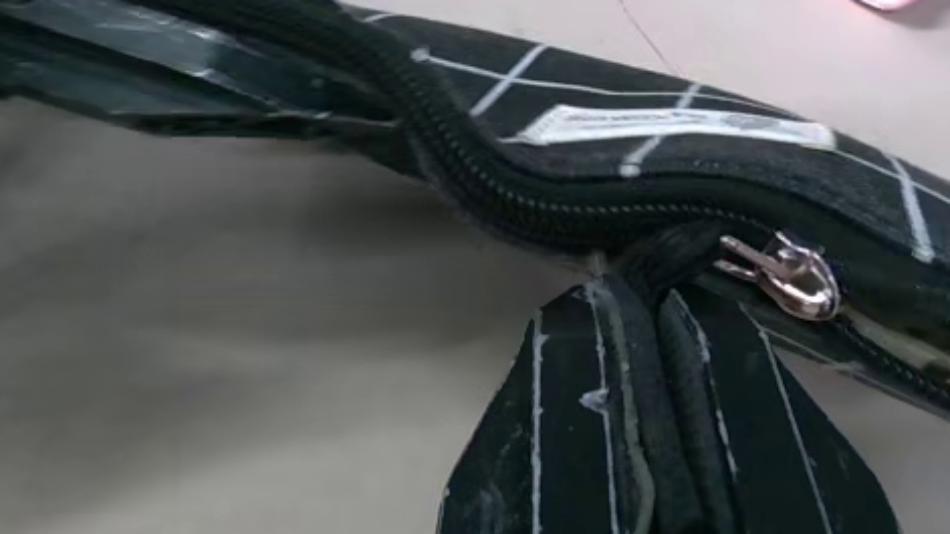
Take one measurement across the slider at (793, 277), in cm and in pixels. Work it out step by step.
Actual size ≈ 1.6 cm
Edge pixels: (720, 240), (840, 301)
Apparent size = √((840 - 720)² + (301 - 240)²) = 135 px
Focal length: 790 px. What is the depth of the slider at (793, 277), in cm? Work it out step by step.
Depth = focal length × actual size / apparent size = 790 × 1.6 / 135 = 9.4 cm
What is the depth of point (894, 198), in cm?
10.0
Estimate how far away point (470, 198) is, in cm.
9.1
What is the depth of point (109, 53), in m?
0.10
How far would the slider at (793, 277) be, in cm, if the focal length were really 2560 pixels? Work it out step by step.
Depth = focal length × actual size / apparent size = 2560 × 1.6 / 135 = 30.3 cm
